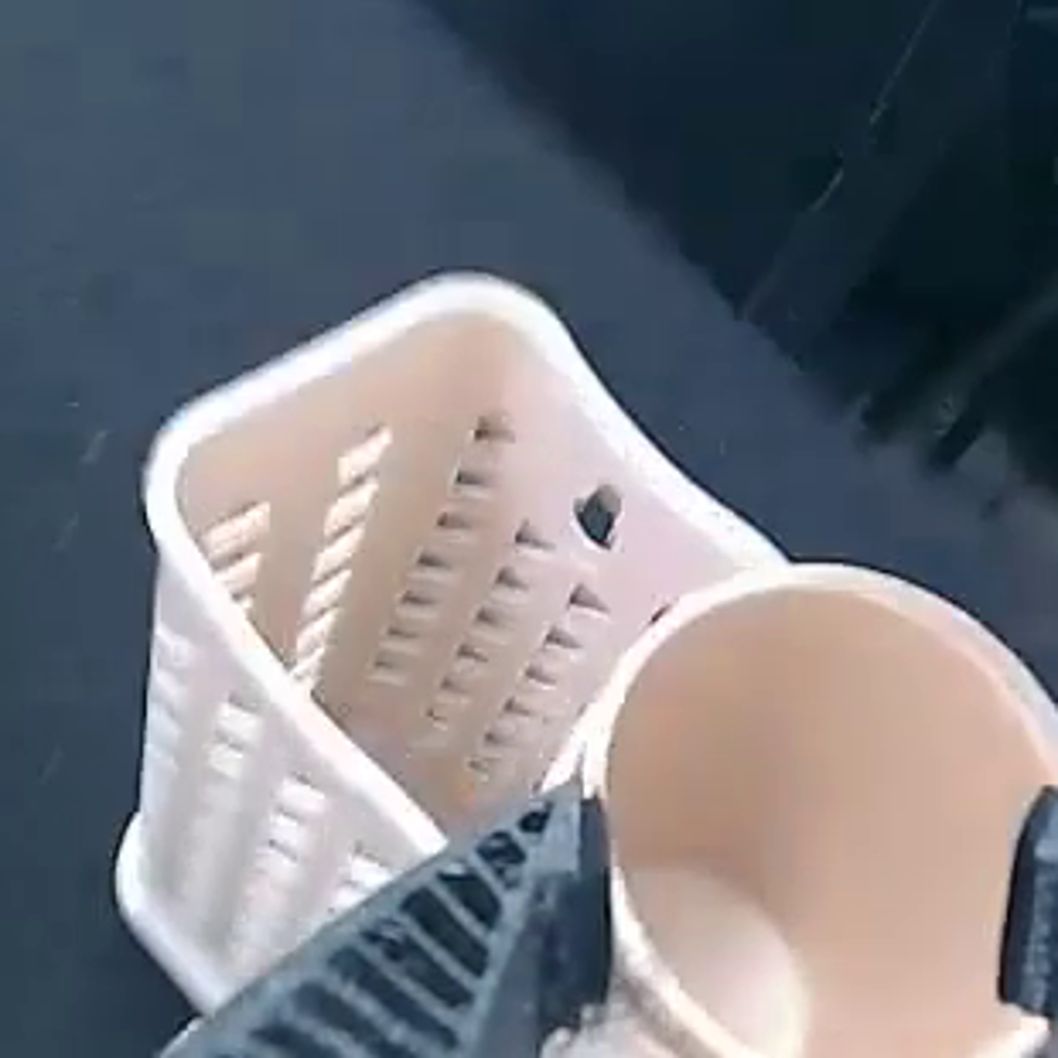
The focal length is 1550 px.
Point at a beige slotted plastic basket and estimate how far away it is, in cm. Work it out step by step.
Pixel: (418, 534)
Opposite edges: (140, 803), (595, 380)
Span in pixels = √((595 - 140)² + (803 - 380)²) = 621 px
True span ≈ 11.7 cm
Distance = focal length × true span / span in pixels = 1550 × 11.7 / 621 = 29.2 cm
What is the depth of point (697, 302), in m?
0.473
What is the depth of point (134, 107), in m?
0.441
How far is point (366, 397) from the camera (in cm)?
26.7
